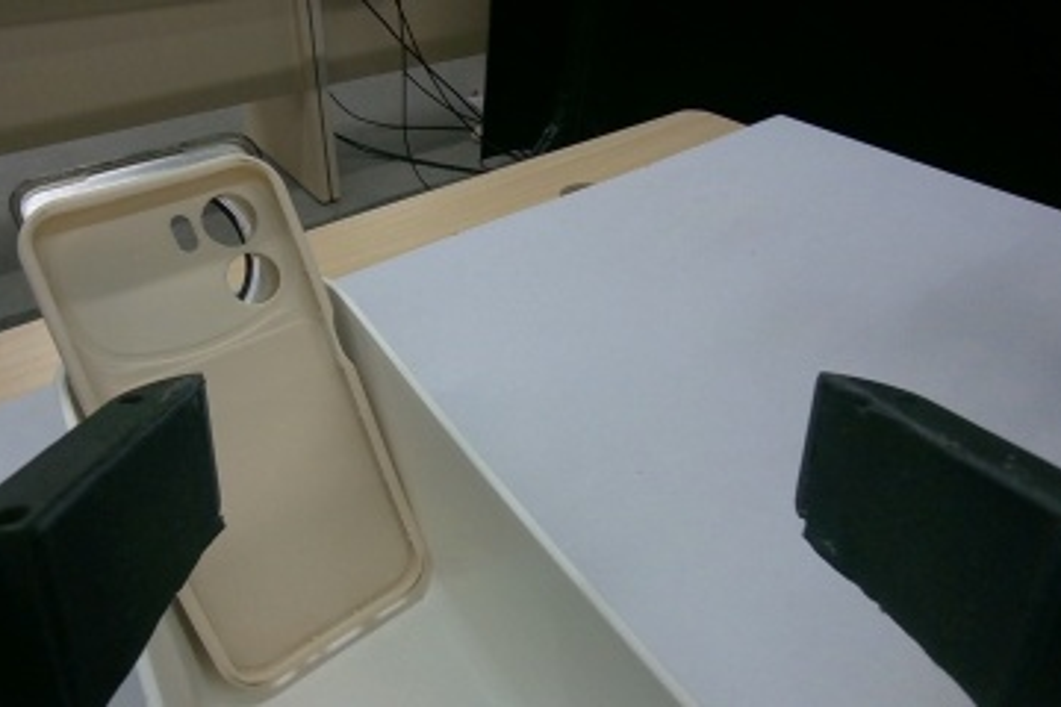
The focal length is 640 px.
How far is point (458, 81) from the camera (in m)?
1.862
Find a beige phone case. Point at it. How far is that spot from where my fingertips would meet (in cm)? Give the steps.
Where the fingertips would meet: at (514, 390), depth ≈ 11.2 cm
Beige phone case: at (231, 428), depth ≈ 21.5 cm
Forward = object depth - fingertip depth = 21.5 - 11.2 = 10.3 cm
Right of the fingertips ≈ -8.5 cm
Down from the fingertips ≈ 1.9 cm
Straight-line distance = √(forward² + right² + down²) = √(10.3² + (-8.5)² + 1.9²) = 13.5 cm
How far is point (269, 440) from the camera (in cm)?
22.0
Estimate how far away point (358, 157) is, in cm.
197.3
